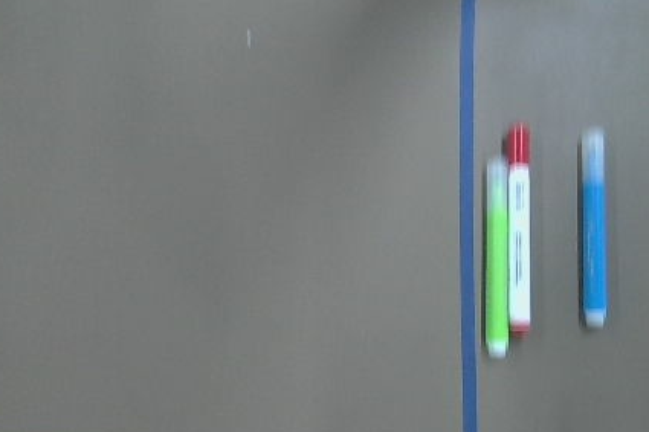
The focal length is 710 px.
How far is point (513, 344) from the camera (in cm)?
50.2
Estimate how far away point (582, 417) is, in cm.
50.3
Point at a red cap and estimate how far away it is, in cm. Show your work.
Position in the image: (516, 141)
Edges: (518, 124), (518, 162)
Size in pixels = 162 − 124 = 38 px
True size ≈ 2.8 cm
Depth = focal length × true size ÷ size in pixels = 710 × 2.8 ÷ 38 = 52.3 cm
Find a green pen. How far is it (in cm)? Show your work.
Position in the image: (497, 171)
Edges: (496, 157), (496, 357)
Size in pixels = 357 − 157 = 200 px
True size ≈ 14.1 cm
Depth = focal length × true size ÷ size in pixels = 710 × 14.1 ÷ 200 = 50.1 cm
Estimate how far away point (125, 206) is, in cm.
50.9
